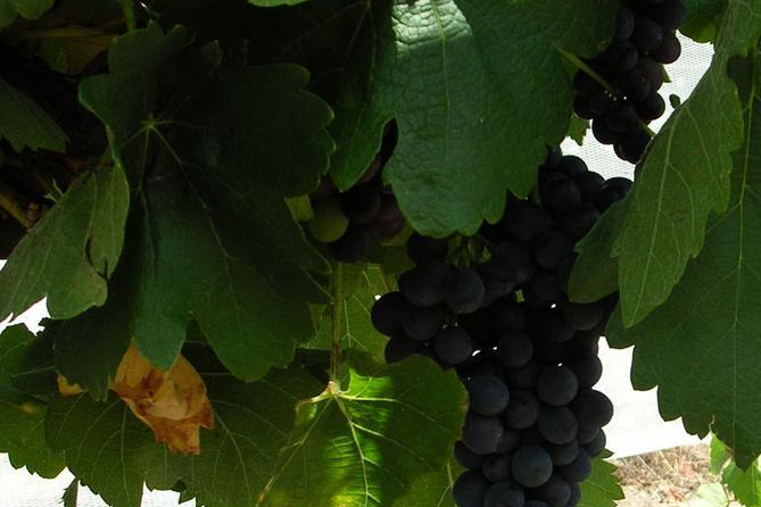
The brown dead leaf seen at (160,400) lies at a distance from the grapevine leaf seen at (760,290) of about 9 in.
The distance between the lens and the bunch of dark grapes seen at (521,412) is 30 in.
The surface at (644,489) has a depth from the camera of 120 in.
